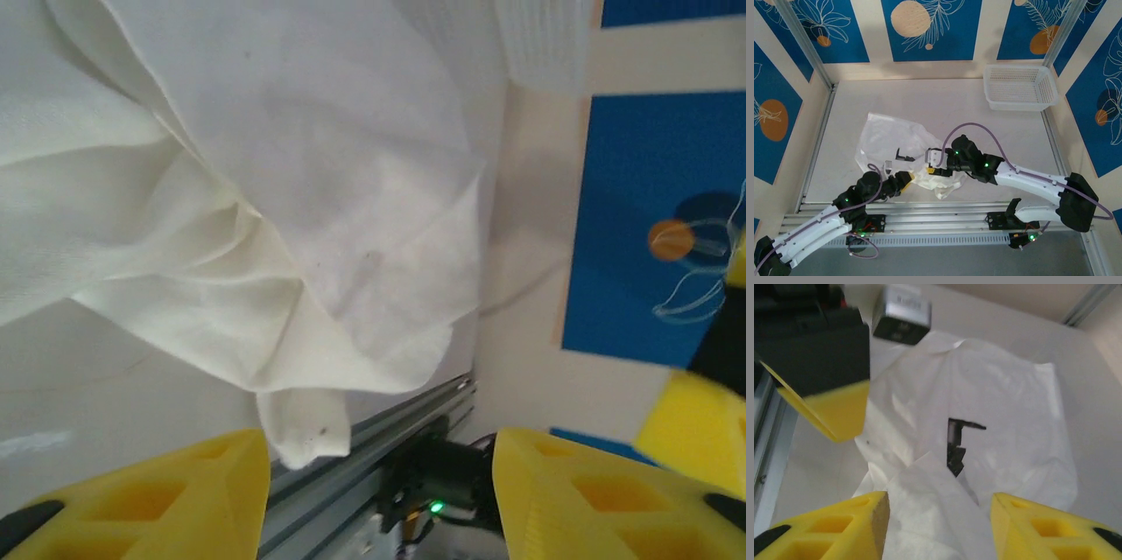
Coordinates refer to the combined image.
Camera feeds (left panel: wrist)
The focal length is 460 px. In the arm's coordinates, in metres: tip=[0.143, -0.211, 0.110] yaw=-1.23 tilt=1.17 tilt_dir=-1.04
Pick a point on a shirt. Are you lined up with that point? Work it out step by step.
Shirt: at (292, 292)
Spot straight below the gripper: (66, 367)
Offset right in the picture ≈ 0.069 m
Offset up in the picture ≈ 0.006 m
Picture right, in the arm's axes = (cos(yaw), sin(yaw)) = (cos(-1.23), sin(-1.23)) = (0.334, -0.942)
Picture up, in the arm's axes = (-sin(yaw), cos(yaw)) = (0.942, 0.334)
Move = offset right × picture right + offset up × picture up = 0.069 × (0.334, -0.942) + 0.006 × (0.942, 0.334) = (0.029, -0.063) m
Goal = tip + move = (0.143, -0.211) + (0.029, -0.063) = (0.172, -0.274) m
Distance to move = √(0.029² + (-0.063)²) = 0.069 m
Lined up (within 0.02 m)? 0.069 ≥ 0.02, so no
